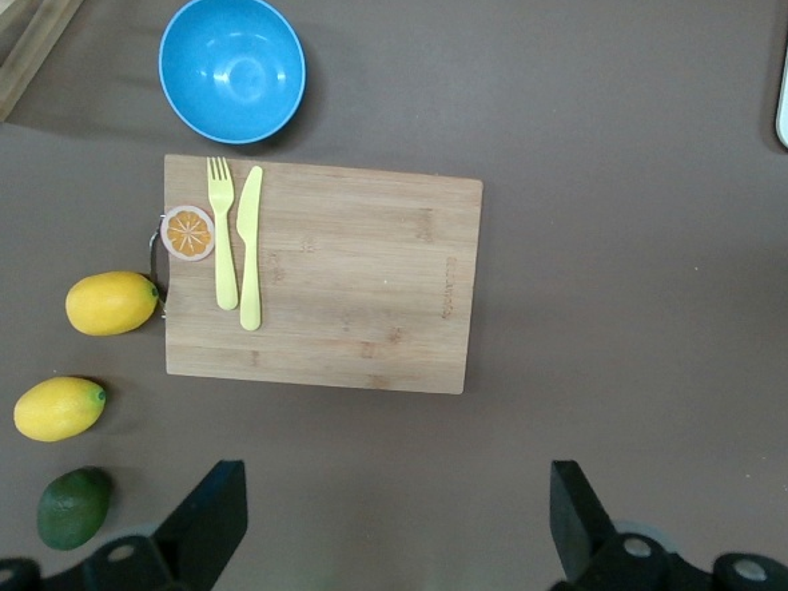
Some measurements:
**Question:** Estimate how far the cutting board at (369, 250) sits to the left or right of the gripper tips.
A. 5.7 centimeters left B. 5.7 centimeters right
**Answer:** A

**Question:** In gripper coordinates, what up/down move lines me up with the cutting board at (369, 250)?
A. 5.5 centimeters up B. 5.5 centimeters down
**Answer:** A

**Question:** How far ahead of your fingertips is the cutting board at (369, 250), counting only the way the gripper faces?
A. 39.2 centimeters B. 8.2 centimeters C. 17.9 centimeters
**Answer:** A

